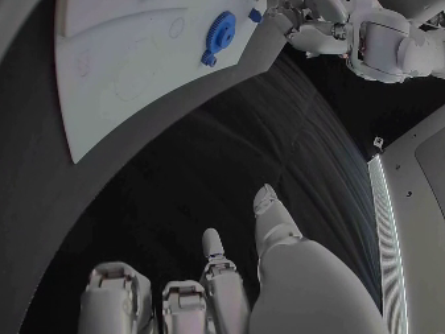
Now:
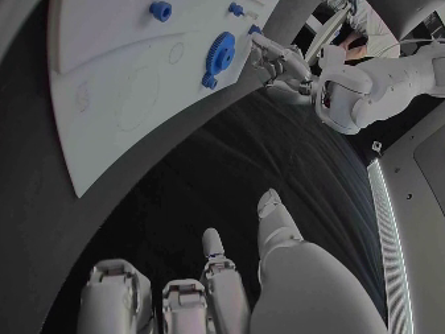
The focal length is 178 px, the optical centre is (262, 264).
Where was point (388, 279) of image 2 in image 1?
[385, 275]
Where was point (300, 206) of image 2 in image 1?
[298, 195]
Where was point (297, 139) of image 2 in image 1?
[299, 128]
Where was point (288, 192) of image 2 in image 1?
[288, 178]
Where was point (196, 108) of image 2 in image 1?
[195, 86]
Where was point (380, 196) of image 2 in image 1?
[380, 192]
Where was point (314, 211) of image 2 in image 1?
[313, 201]
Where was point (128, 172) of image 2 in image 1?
[125, 144]
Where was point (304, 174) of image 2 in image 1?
[304, 164]
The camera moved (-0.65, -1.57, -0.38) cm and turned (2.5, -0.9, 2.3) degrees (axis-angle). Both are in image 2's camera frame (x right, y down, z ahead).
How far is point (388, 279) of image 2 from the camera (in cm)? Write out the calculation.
Same point in image 1: (385, 275)
Lens distortion: too large to triangulate
Estimated depth ≈ 150.2 cm
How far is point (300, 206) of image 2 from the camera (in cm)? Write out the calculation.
Same point in image 1: (298, 195)
Lens distortion: too large to triangulate
Estimated depth ≈ 95.4 cm
